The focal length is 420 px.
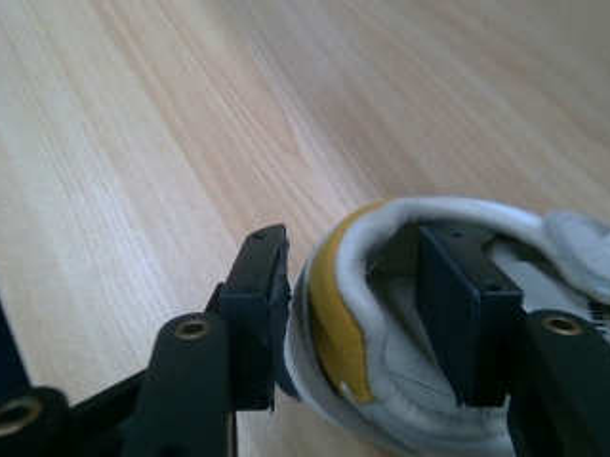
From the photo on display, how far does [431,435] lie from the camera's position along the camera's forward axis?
8.6 centimetres

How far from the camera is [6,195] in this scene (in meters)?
0.17

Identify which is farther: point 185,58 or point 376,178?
point 185,58

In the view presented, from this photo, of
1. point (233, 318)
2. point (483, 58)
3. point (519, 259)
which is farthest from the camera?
point (483, 58)

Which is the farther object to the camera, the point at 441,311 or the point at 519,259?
the point at 519,259

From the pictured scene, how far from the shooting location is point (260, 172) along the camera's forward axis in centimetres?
16.9

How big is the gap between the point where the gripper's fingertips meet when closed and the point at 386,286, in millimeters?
23

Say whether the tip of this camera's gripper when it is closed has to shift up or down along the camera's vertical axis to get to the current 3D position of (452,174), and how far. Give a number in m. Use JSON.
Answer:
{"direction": "up", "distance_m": 0.028}

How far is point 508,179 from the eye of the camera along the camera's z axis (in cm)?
16.3

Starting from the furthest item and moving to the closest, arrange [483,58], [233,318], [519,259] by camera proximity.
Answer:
1. [483,58]
2. [519,259]
3. [233,318]

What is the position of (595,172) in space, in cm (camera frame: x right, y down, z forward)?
(11.8, -2.3, 16.2)

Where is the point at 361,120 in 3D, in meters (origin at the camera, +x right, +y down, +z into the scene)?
(0.024, -0.046, 0.175)

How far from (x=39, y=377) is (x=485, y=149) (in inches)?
7.33

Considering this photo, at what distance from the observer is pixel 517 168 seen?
16.4 centimetres

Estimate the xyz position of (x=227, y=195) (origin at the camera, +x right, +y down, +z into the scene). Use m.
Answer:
(-0.030, -0.013, 0.165)

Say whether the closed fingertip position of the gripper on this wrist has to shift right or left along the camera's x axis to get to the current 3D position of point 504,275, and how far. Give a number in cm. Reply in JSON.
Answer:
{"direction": "right", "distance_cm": 2.3}

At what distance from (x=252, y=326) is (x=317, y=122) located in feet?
0.40

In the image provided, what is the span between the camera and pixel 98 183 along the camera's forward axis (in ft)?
0.56

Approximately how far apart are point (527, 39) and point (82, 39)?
0.690ft

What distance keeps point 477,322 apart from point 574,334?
14mm

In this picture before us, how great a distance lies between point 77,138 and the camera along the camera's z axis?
0.18m

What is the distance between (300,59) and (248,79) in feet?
0.08

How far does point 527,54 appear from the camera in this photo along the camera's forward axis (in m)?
0.19

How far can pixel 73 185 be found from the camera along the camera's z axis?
17.0cm

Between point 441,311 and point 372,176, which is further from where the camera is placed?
point 372,176

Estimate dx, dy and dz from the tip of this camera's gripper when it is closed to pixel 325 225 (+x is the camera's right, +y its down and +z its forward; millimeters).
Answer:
(-5, -8, 47)
